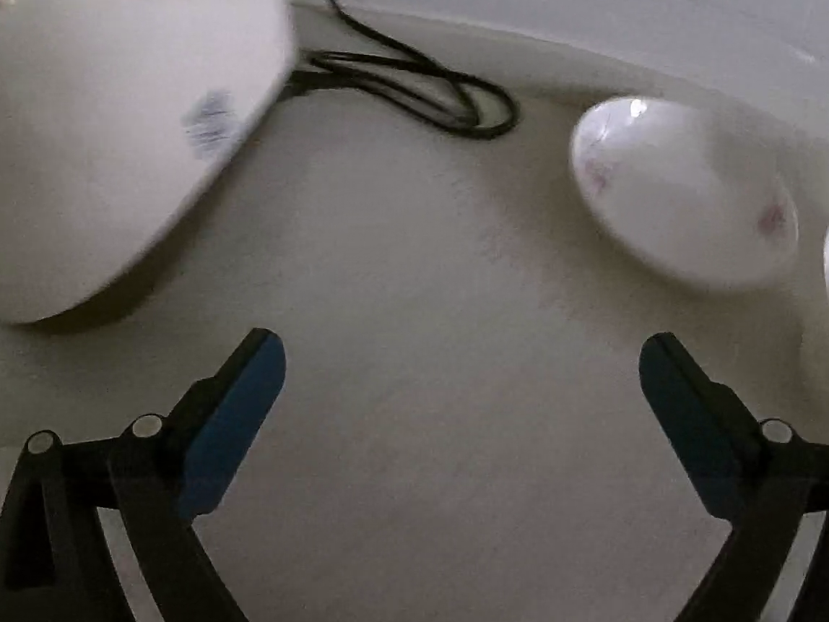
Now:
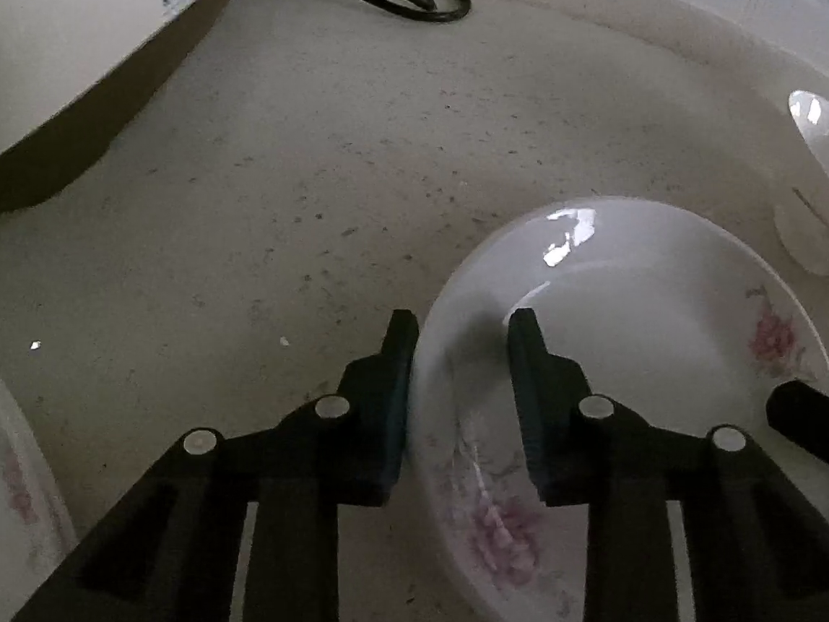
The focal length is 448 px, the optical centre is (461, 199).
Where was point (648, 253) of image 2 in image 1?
hidden
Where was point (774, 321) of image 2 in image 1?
hidden
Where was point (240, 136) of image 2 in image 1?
[293, 286]
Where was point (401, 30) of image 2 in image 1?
[447, 152]
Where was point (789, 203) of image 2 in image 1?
[807, 356]
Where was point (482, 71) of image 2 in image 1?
[527, 205]
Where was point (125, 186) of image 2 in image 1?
[187, 331]
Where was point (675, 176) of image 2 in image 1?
[705, 318]
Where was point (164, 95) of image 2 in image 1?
[215, 227]
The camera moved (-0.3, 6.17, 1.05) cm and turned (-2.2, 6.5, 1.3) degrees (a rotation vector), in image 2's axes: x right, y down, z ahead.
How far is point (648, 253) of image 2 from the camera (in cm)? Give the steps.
Same point in image 1: hidden, so can't triangulate
Depth ≈ 15.1 cm
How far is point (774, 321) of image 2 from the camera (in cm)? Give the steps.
Same point in image 1: hidden, so can't triangulate
Depth ≈ 13.3 cm
